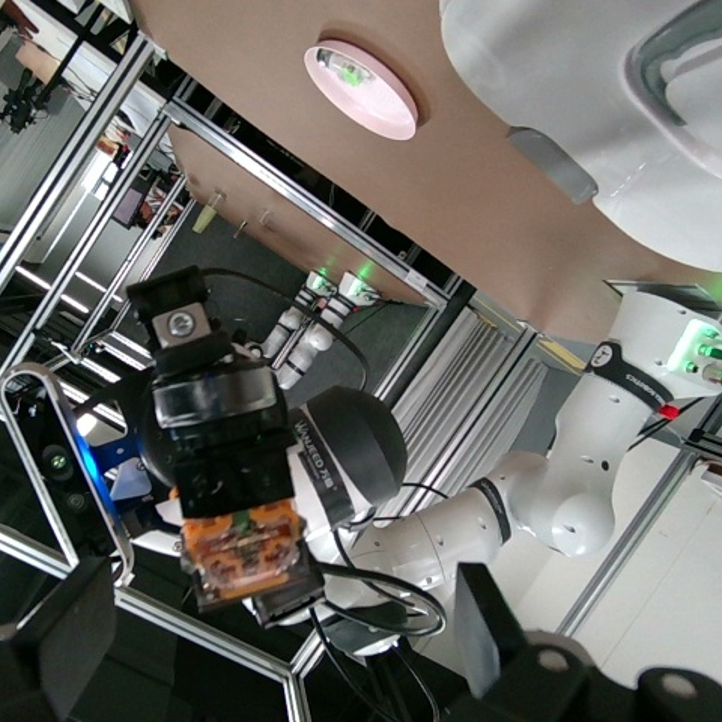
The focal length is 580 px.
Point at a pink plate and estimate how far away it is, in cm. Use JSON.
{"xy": [361, 86], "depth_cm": 78.8}
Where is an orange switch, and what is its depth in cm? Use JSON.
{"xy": [239, 552], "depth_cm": 24.0}
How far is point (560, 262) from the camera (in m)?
0.98
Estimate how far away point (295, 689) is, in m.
1.50
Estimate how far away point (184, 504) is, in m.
0.24
